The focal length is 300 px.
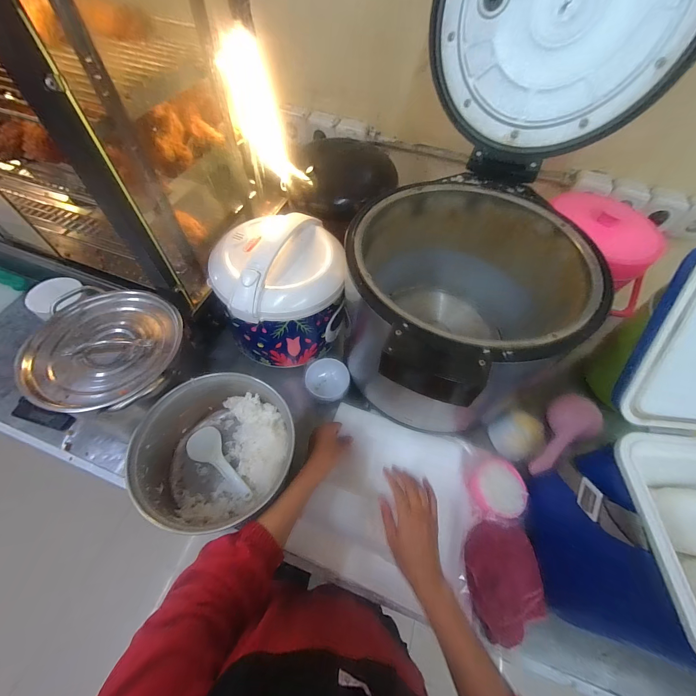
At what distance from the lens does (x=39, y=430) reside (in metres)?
0.599

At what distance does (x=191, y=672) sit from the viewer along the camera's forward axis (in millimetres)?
261

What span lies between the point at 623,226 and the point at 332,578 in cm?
80.4

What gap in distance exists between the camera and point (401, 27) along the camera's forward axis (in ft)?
2.085

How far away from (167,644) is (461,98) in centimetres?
82.4

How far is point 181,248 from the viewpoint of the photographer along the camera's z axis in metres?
0.544

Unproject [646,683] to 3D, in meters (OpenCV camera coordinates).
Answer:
(0.443, 0.499, 0.452)

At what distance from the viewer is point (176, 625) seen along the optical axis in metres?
0.294

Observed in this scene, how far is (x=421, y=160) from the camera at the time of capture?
2.620 feet

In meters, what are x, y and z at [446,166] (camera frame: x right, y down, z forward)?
(0.255, -0.471, 0.789)

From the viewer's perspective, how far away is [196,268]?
0.590m

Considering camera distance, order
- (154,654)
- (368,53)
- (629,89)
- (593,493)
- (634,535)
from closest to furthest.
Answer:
(154,654), (634,535), (593,493), (629,89), (368,53)

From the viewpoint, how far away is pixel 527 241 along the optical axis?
1.769 ft

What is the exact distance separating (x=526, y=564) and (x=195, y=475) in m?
0.579

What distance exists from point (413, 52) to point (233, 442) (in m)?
0.896

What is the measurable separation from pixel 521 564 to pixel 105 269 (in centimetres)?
97.0

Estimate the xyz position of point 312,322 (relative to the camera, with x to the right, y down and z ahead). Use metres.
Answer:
(-0.064, -0.046, 0.557)

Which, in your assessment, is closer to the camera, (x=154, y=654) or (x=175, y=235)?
(x=154, y=654)

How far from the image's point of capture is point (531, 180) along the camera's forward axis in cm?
53.0

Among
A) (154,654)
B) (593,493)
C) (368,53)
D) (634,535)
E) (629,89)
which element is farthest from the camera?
(368,53)

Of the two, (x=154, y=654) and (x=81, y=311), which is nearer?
(x=154, y=654)

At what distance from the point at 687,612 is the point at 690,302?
0.300 m
